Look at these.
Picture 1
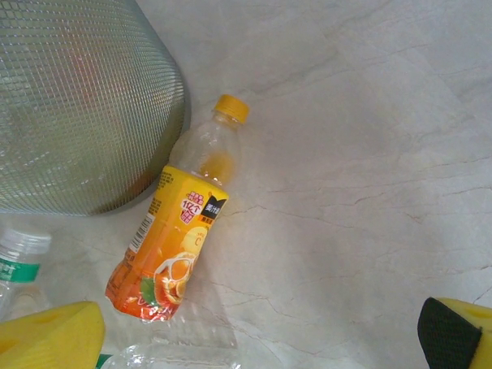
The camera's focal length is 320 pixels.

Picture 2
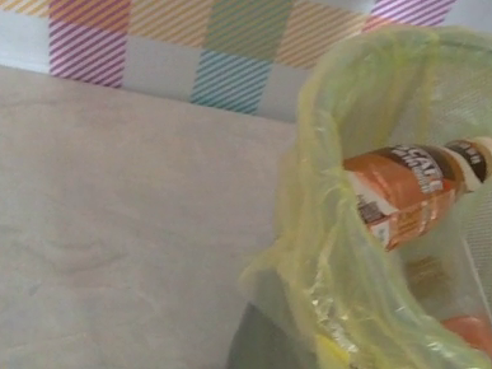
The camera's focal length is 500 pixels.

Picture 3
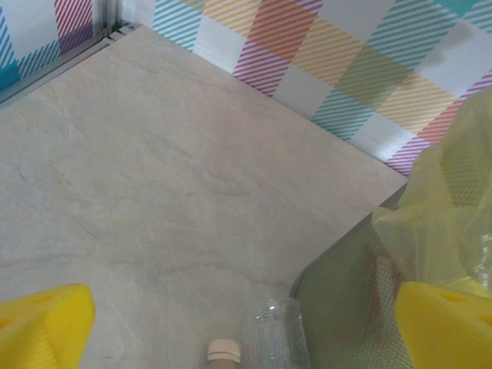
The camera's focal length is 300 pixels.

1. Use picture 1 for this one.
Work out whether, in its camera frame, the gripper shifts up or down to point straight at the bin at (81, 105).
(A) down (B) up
(B)
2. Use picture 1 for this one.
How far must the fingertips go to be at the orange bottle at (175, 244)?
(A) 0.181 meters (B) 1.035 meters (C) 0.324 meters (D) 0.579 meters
(A)
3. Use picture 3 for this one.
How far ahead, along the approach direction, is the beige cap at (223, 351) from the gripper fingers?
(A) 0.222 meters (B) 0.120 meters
(B)
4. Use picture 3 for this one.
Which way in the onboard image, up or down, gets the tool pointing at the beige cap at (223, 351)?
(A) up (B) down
(B)
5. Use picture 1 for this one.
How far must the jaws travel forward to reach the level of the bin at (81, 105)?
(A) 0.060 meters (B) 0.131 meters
(B)
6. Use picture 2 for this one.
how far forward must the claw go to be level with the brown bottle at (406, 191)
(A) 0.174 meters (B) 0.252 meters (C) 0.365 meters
(A)
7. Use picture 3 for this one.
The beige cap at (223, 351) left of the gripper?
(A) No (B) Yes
(B)
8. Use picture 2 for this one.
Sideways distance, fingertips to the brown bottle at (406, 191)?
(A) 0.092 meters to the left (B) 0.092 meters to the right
(B)
